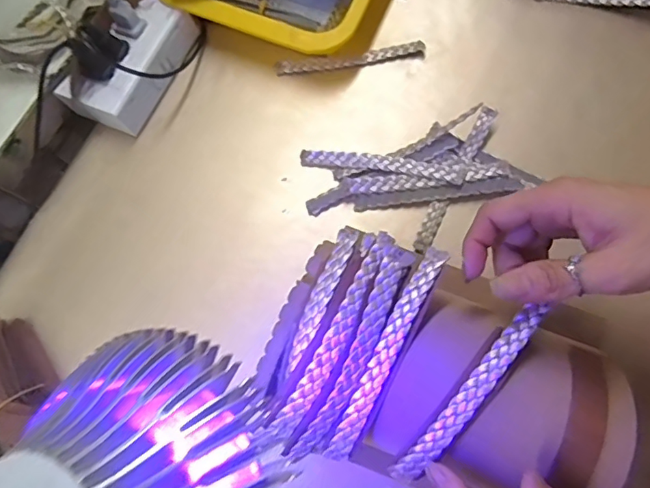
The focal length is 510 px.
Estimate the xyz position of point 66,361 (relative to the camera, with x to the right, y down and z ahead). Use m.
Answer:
(-0.200, 0.091, 0.410)

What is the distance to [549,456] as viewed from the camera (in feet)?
0.866

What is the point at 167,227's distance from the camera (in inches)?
17.74

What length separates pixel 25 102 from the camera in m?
0.444

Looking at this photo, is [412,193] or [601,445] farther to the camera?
[412,193]

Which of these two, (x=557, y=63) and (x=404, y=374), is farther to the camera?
(x=557, y=63)

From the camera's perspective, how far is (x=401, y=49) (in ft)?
1.494

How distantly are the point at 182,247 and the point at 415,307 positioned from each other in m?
0.234

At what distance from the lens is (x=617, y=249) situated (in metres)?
0.250

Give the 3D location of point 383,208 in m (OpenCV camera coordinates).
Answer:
(0.048, -0.030, 0.424)

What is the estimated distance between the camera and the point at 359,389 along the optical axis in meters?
0.286

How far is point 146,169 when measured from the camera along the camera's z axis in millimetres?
463

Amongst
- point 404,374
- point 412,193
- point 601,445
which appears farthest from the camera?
point 412,193

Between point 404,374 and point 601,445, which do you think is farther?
point 404,374

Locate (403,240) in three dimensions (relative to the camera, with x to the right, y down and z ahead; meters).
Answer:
(0.064, -0.003, 0.415)

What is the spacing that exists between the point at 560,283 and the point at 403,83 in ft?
0.856

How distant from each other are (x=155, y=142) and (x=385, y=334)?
11.58 inches

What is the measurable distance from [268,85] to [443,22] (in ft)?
0.561

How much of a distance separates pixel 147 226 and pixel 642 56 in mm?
462

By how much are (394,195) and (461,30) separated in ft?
0.564

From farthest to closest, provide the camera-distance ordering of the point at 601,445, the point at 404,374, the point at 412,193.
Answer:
1. the point at 412,193
2. the point at 404,374
3. the point at 601,445

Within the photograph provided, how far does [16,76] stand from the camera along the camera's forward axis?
446 millimetres

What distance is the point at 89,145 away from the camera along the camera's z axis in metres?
0.470
